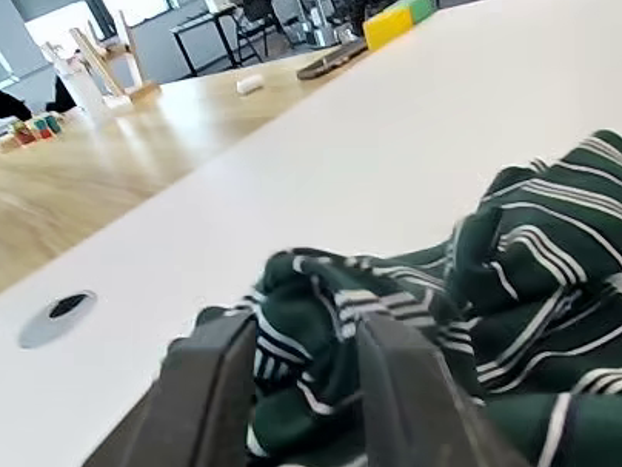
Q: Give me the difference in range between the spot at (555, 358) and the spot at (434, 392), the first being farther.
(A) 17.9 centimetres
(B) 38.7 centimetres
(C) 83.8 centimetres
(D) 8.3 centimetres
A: D
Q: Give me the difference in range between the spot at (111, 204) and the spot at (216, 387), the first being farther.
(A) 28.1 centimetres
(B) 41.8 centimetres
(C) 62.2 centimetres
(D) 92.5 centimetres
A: B
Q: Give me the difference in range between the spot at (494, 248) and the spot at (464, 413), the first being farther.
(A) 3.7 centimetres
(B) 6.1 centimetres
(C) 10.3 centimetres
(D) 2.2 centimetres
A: C
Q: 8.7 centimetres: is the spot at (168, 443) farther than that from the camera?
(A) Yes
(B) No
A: B
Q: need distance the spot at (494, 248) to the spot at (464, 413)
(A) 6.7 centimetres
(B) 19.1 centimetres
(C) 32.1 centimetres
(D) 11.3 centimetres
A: D
